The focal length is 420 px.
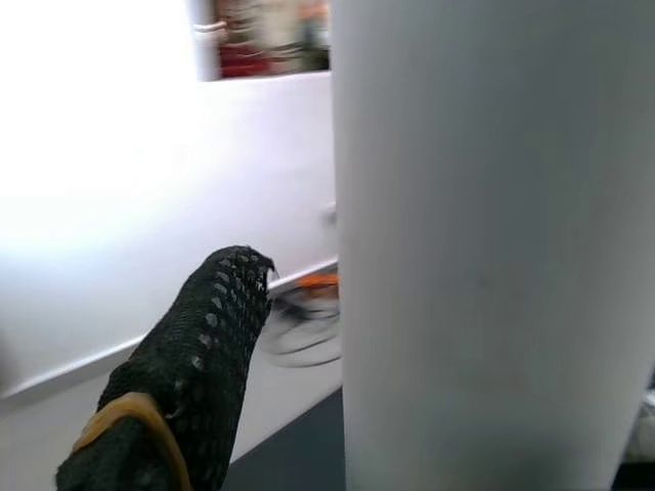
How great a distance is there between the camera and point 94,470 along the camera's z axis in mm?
150

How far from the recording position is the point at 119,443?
0.15 m
